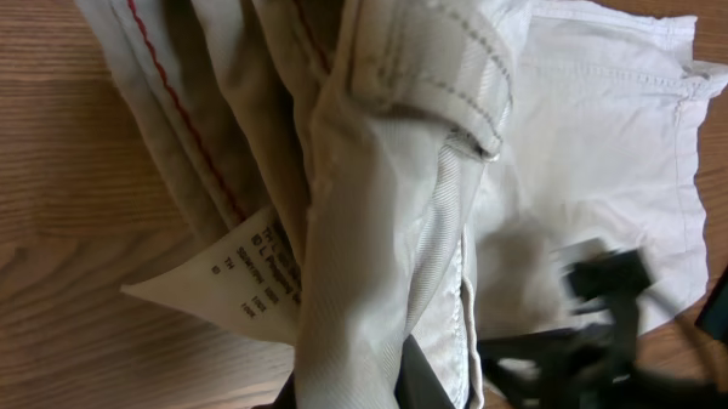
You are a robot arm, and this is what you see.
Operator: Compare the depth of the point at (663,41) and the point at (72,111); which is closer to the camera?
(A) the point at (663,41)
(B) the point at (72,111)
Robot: B
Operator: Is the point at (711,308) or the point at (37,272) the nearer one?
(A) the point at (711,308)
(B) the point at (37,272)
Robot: B
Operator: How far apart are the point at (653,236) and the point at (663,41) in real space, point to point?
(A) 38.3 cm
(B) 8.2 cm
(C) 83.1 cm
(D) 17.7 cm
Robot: D
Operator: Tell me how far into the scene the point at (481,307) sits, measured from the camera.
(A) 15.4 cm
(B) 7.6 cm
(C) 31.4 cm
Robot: C
